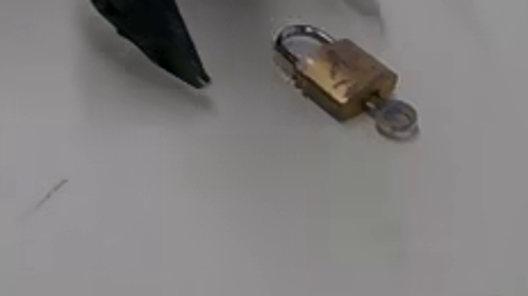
Input: What is the longest measurement of the brass padlock?
Output: 53 millimetres
Input: what depth is the brass padlock at
Output: 266 millimetres
